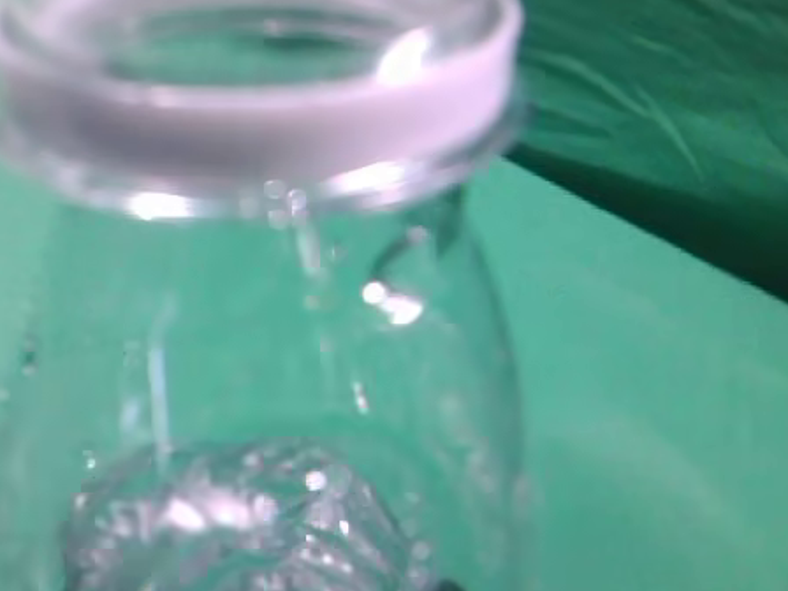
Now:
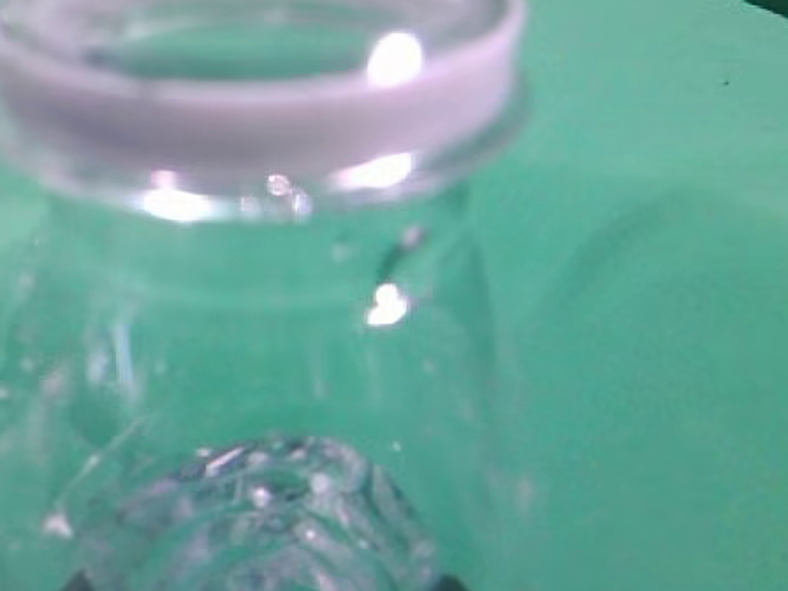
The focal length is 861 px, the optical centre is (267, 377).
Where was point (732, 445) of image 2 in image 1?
out of view
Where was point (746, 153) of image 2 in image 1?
[567, 377]
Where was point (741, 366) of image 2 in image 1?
out of view
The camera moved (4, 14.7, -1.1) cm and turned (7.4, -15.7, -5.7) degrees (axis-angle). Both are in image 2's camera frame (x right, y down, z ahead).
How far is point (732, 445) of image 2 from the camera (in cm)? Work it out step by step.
Same point in image 1: out of view, so can't triangulate
Estimated depth ≈ 24.1 cm
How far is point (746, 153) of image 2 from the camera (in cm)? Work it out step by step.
Same point in image 1: (567, 377)
Lens distortion: small
With the camera's turn undone = (567, 377) rotated by (-7.4, 15.7, 5.7) degrees = (866, 546)
Shift in y = 546 - 153 = 393 px
Pixels from centre = 546 - 377 = 169 px
Depth = (focal length × move down - pixels from centre × move ahead) / shift = (861 × 14.7 - 169 × (-1.1)) / 393 = (12656.7 - (-185.9)) / 393 = 12842.6 / 393 = 32.7 cm
